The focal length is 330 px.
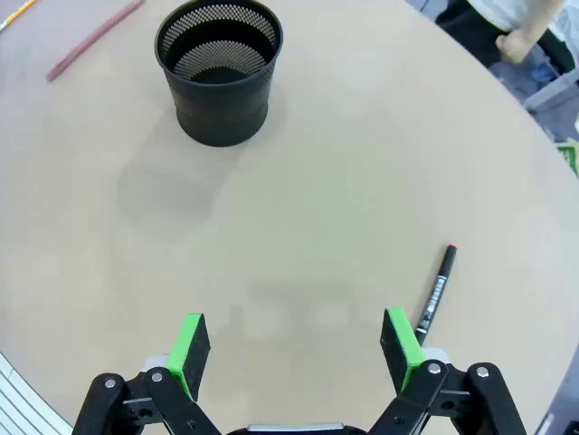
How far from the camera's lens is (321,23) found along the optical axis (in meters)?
0.31

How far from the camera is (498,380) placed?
82mm

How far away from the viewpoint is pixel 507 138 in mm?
328

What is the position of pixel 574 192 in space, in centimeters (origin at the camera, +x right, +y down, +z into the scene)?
(40.5, -4.9, 34.2)

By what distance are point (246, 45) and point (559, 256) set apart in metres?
0.43

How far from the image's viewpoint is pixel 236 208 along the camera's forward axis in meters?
0.27

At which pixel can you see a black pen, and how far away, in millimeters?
[435,289], 277 millimeters

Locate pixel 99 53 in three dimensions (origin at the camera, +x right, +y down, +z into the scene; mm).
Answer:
(-198, -180, 266)

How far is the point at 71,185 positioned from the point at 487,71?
48.9 centimetres

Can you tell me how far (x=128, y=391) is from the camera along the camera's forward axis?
0.09 metres

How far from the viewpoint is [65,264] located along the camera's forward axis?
23.7 cm

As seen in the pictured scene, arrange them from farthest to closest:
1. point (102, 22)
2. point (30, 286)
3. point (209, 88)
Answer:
point (102, 22) → point (30, 286) → point (209, 88)

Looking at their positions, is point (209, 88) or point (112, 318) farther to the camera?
point (112, 318)

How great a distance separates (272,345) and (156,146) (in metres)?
0.19

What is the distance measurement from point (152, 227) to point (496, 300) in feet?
1.12

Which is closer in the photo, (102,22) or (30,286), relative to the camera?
(30,286)

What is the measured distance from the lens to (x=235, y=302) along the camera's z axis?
25.7 cm

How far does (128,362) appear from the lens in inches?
9.25
